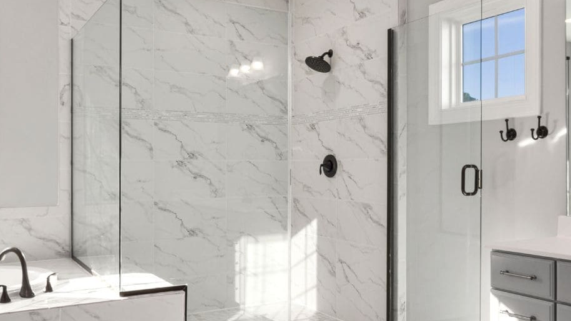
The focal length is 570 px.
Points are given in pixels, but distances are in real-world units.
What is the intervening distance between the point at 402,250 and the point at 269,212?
0.88m

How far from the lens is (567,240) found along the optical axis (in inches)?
98.1

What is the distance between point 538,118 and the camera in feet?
9.01

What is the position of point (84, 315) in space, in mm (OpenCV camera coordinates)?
(-910, 704, 2514)

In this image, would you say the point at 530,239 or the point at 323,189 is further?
the point at 323,189

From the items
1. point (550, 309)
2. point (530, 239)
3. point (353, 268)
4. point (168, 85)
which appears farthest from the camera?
point (353, 268)

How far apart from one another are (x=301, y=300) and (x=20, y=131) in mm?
2111

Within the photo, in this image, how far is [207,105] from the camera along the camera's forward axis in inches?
124

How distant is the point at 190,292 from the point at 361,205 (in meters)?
1.32

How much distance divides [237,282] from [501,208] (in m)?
1.50

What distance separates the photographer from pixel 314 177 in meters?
4.17

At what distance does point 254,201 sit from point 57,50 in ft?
5.62

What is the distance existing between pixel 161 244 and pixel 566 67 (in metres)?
2.16

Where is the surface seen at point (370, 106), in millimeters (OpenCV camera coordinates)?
(551, -350, 3711)

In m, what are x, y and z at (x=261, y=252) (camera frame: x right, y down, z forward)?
(-0.14, 0.54, 3.30)

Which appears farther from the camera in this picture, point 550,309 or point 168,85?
point 168,85

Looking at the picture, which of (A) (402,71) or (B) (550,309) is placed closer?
(B) (550,309)

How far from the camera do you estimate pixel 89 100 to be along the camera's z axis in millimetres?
3324

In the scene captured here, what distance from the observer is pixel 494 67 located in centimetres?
296

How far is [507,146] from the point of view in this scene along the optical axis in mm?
2905

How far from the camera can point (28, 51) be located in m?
3.62

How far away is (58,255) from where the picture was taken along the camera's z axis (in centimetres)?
366

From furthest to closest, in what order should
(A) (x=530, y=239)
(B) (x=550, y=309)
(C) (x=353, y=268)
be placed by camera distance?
(C) (x=353, y=268), (A) (x=530, y=239), (B) (x=550, y=309)
